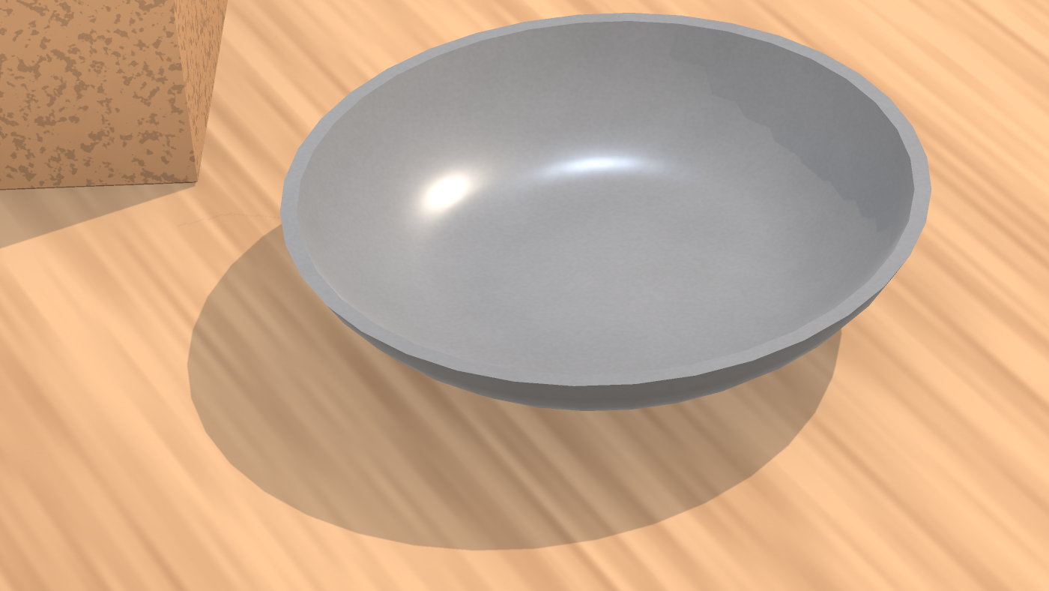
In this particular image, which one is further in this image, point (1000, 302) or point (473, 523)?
point (1000, 302)

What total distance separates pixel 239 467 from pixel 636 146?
109 millimetres

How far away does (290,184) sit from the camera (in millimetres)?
594

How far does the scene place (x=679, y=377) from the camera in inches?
21.36

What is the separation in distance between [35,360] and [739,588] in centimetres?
14.2

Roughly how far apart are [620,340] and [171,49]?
0.106 m

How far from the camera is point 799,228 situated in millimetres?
607

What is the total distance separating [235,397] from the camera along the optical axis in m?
0.586

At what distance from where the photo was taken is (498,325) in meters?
0.592

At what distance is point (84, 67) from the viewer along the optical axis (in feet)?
2.049

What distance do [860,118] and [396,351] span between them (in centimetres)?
10.7

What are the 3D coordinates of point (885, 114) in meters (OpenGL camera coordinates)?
(0.066, 0.033, -0.601)

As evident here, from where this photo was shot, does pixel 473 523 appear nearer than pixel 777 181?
Yes

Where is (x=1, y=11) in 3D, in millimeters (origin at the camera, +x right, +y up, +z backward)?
(-98, 53, -617)

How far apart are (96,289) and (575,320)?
3.62 inches

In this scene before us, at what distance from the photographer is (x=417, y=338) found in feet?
1.913

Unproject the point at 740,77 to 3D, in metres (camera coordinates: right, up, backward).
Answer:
(0.041, 0.041, -0.626)

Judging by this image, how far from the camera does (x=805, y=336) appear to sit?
0.550 meters

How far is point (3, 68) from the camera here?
2.050 feet

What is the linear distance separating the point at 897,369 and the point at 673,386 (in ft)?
0.179
